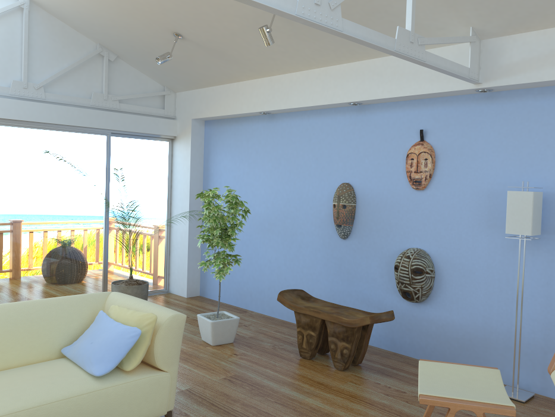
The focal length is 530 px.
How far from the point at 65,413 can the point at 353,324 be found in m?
2.13

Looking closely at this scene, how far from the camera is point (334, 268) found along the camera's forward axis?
5.13m

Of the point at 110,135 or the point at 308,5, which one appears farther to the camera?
the point at 110,135

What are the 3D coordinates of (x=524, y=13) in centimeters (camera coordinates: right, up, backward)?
(163, 129, -347)

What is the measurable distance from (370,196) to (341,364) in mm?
1529

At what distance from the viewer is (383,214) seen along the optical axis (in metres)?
4.72

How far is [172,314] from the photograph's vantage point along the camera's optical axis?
3165mm

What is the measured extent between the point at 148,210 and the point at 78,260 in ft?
3.47

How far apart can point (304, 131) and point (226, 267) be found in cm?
163

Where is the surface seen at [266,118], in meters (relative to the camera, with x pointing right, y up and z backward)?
(-0.12, 0.98, -5.78)

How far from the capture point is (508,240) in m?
3.95

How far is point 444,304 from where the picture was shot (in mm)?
4322

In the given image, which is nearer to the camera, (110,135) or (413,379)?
(413,379)

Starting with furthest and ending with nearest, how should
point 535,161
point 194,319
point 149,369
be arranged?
point 194,319, point 535,161, point 149,369

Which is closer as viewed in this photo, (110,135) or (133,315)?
(133,315)

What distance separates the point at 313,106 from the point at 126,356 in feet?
9.80

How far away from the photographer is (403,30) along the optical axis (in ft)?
10.3

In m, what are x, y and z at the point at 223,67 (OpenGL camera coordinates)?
(-0.57, 1.49, -5.56)

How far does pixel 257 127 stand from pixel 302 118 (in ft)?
2.25

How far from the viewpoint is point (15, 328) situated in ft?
10.3

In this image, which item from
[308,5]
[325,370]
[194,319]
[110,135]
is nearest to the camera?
[308,5]

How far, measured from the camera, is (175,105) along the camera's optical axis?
667cm

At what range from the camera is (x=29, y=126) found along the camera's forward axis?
545 cm
